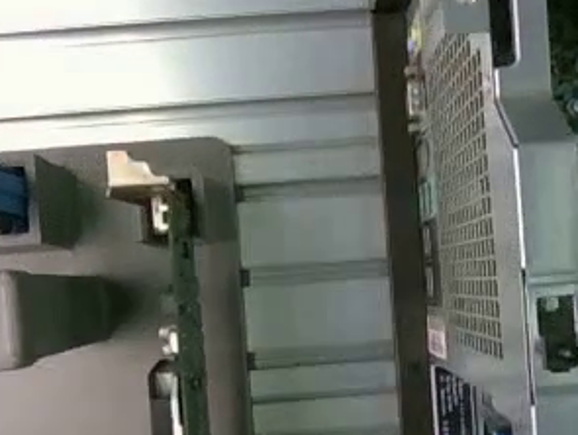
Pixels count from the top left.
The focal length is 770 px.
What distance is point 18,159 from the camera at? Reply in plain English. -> The camera is separated from point 18,159 by 0.327 meters.
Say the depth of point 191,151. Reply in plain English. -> Seen from the camera, point 191,151 lies at a depth of 0.366 meters.
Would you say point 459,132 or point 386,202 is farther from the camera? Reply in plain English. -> Between point 459,132 and point 386,202, the greater distance from the camera belongs to point 386,202.
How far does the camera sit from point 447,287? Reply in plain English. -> The distance between the lens and point 447,287 is 0.297 meters.
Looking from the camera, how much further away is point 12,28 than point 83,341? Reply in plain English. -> The front-to-back separation from point 83,341 back to point 12,28 is 0.070 meters.
